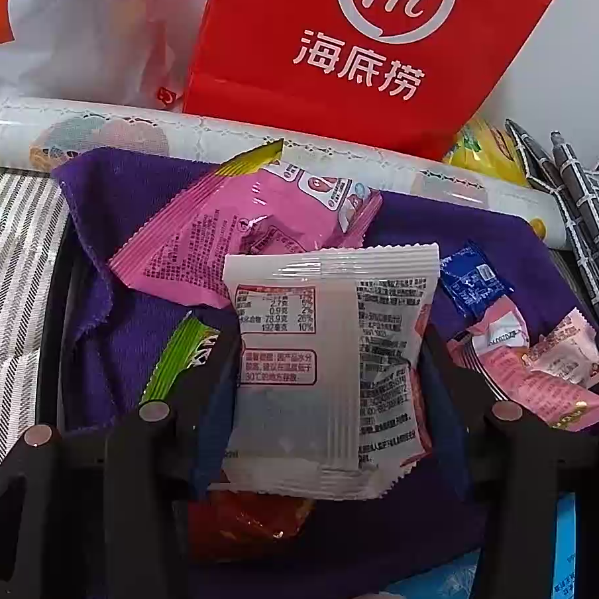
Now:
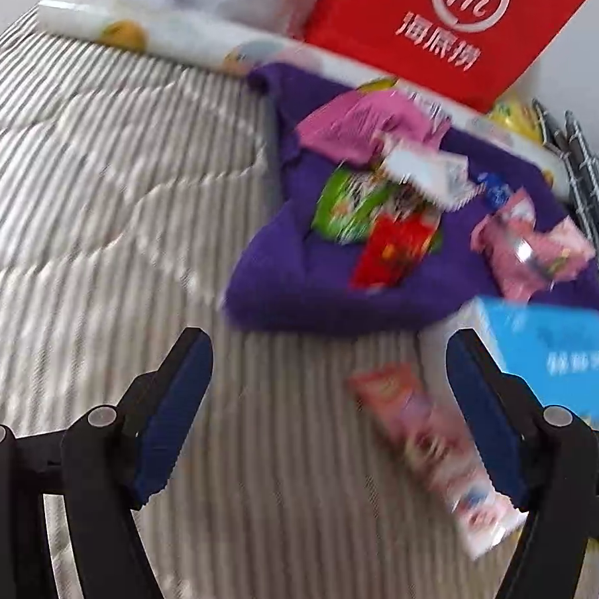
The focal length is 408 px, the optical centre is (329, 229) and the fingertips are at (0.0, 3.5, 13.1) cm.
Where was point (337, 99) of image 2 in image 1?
[175, 203]
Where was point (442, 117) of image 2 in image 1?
[359, 198]
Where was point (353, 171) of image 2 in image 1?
[210, 321]
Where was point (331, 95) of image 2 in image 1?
[168, 195]
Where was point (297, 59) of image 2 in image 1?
[131, 137]
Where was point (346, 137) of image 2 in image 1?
[187, 269]
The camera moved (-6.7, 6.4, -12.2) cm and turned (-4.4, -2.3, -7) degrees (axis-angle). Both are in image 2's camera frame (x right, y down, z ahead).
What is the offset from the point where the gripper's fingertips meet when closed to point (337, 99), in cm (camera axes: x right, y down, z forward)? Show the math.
Match in image 1: (175, 203)
Lens distortion: small
Corrected for the turn = (175, 203) rotated by (4.4, 2.3, 7) degrees = (198, 154)
Disparity in x = 198 - 337 = -139 px
Pixels from centre = 198 - 329 = -131 px
Depth = (focal length * move right - pixels from centre * move ahead) / disparity = (408 * (-6.7) - (-131) * (-12.2)) / (-139) = (-2733.6 - 1598.2) / (-139) = -4331.8 / (-139) = 31.2 cm
Right of the camera ≈ 0.6 cm
Down from the camera ≈ -10.3 cm
From the fingertips = (right, down, depth) - fingertips = (0.6, -10.3, 31.2) - (0.0, 3.5, 13.1) = (0.6, -13.8, 18.1) cm
Between the fingers? no
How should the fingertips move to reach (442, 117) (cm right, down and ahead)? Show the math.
Match in image 1: (359, 198)
Lens distortion: too large to triangulate
Depth by eye ≈ 31.3 cm
Right of the camera ≈ 9.2 cm
Down from the camera ≈ -9.1 cm
From the fingertips = (right, down, depth) - fingertips = (9.2, -9.1, 31.3) - (0.0, 3.5, 13.1) = (9.2, -12.6, 18.2) cm
Between the fingers? no
